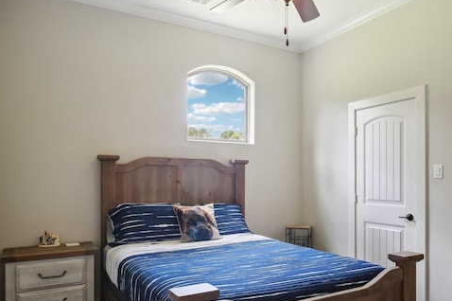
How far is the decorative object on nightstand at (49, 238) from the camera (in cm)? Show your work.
Edge pixels: (38, 239), (60, 239)
Real size ≈ 18.0 cm
Apparent size = 60 - 38 = 22 px
Focal length ≈ 350 px
Distance from the camera = focal length · real size / apparent size = 350 · 18.0 / 22 = 286.4 cm
